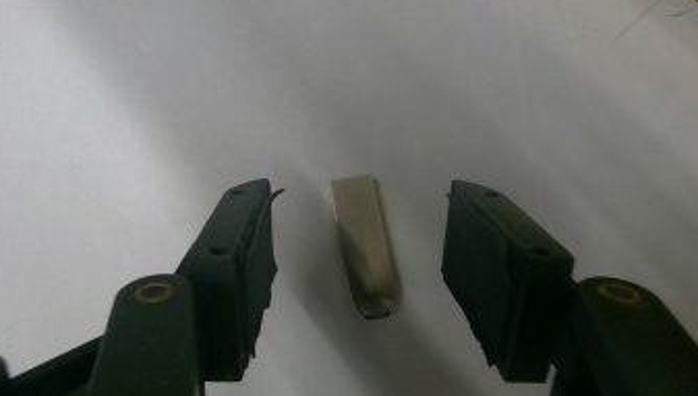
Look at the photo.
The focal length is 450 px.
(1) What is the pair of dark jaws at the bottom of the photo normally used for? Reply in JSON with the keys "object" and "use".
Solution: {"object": "gripper jaws", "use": "grasping and holding objects"}
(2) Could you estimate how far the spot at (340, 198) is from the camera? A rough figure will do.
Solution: 127 mm
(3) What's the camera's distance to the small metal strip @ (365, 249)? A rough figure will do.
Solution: 123 mm
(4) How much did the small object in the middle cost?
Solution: I can't tell from the photo what it cost.
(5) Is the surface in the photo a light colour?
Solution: Yes, the surface is a light whitish grey.
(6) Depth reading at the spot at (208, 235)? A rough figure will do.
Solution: 79 mm
